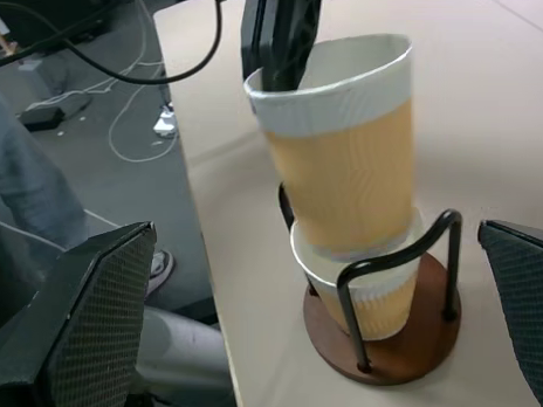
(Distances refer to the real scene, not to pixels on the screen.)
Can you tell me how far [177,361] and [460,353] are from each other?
1.134ft

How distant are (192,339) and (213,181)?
0.755ft

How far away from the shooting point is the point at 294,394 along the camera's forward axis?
29.7cm

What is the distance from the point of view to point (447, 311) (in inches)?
11.37

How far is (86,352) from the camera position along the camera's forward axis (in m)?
0.068

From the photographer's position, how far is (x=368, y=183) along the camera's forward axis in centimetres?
19.4

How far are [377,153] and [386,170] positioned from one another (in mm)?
11

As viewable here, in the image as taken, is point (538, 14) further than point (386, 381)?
Yes

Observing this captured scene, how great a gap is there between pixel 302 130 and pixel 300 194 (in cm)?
3.9

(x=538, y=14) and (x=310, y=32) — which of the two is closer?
(x=310, y=32)

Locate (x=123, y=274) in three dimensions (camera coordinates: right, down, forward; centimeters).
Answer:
(-2.7, 1.3, 8.5)

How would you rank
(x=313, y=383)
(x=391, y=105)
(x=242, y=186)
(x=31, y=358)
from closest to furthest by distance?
(x=31, y=358) → (x=391, y=105) → (x=313, y=383) → (x=242, y=186)

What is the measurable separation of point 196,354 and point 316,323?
28.8cm

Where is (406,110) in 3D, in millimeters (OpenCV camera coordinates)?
(54, -37, 183)

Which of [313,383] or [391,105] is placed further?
[313,383]

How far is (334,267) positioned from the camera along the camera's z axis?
0.763 ft

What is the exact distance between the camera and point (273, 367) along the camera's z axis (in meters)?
0.312

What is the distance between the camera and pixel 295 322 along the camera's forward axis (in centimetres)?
32.9

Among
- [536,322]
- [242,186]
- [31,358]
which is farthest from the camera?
[242,186]

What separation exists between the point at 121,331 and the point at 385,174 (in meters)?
0.139

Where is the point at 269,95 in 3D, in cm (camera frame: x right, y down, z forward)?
(-0.1, -4.2, 17.7)

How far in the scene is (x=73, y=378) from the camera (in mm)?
64

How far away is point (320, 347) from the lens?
0.306 metres
